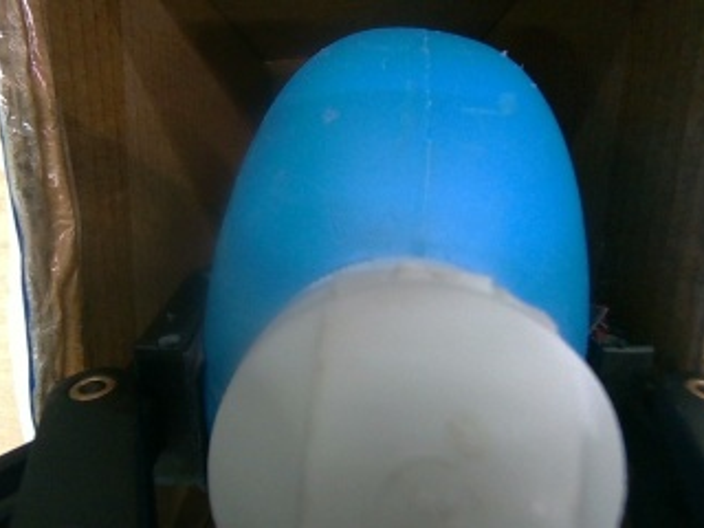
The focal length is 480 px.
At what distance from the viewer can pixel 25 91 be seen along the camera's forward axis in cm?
6.3

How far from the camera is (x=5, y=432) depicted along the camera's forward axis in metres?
0.278

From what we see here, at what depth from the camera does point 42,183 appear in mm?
67

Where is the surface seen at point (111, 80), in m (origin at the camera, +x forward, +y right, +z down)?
(0.084, -0.044, -0.034)

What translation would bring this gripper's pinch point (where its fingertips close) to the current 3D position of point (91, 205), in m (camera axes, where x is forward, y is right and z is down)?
(-0.034, -0.048, -0.017)

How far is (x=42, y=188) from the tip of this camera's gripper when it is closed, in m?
0.069

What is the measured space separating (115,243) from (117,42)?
0.123ft

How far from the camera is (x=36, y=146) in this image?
65 mm

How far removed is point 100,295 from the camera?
2.84 inches

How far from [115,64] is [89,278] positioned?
0.133 feet

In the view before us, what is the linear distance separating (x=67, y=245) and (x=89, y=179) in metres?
0.014

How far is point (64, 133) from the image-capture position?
7.0 centimetres

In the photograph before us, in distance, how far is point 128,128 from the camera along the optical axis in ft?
0.299

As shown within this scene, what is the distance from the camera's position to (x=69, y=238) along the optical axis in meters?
0.072

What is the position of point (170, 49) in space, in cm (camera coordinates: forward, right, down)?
(10.8, -4.3, -5.0)

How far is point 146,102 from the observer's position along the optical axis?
0.320ft

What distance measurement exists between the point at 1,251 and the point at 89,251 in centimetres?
23.7

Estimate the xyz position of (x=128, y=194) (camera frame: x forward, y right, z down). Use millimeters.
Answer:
(92, -45, -14)

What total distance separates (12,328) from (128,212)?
237mm
